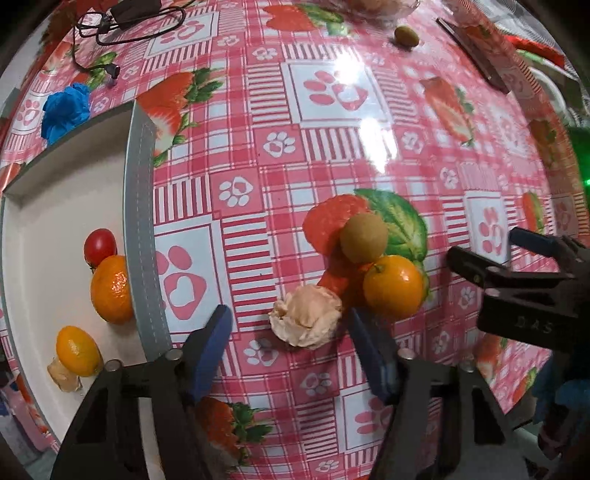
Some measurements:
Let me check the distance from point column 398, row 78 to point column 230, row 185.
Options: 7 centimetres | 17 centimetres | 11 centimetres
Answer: 17 centimetres
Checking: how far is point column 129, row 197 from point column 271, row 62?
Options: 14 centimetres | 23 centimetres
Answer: 14 centimetres
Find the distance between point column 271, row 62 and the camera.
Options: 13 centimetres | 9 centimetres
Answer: 13 centimetres
